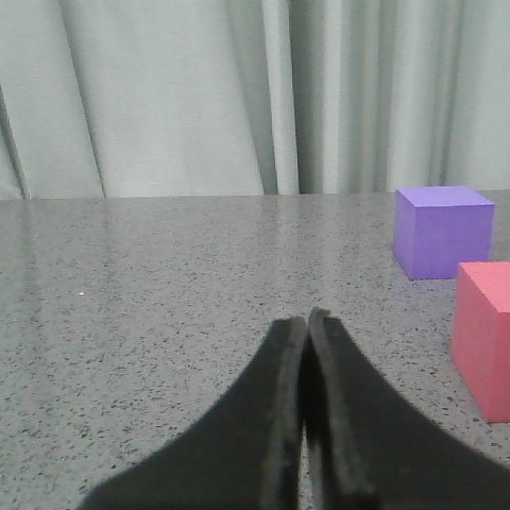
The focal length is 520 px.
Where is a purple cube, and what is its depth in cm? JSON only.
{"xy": [444, 222], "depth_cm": 39.2}
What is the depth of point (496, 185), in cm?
67.9
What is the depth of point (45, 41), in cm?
58.0
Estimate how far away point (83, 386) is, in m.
0.282
